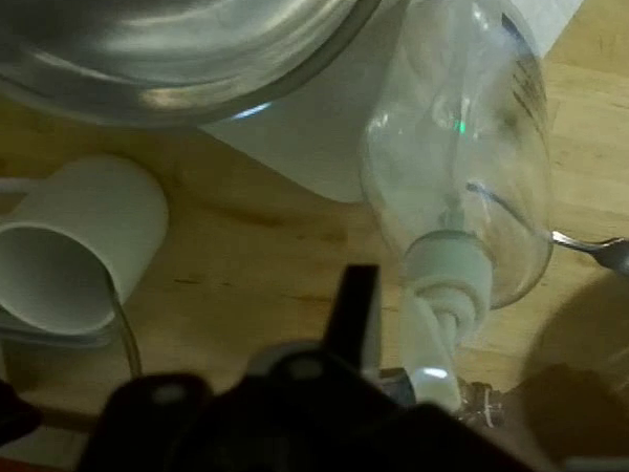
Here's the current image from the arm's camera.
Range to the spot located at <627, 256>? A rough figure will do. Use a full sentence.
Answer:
The distance between the lens and the spot located at <627, 256> is 49 centimeters.
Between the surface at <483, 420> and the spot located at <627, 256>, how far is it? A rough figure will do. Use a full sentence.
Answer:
distance from the spot located at <627, 256> to the surface at <483, 420> is roughly 16 centimeters
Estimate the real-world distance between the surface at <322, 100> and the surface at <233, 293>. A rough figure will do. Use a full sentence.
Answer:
distance from the surface at <322, 100> to the surface at <233, 293> is roughly 18 centimeters
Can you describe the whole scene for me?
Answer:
A dark gripper is in the foreground over a light wooden surface. A shiny metal, rounded item is at the upper left, with a white cup lying below it and a clear pump bottle to the right. Something white and flat lies under some of the items, and a piece of metal cutlery is partly visible at the right edge.
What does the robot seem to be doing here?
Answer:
Possibly handling kitchen items on a table
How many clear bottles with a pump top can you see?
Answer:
Just one
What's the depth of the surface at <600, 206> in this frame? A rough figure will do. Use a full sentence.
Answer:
In this image, the depth of the surface at <600, 206> is roughly 47 centimeters.
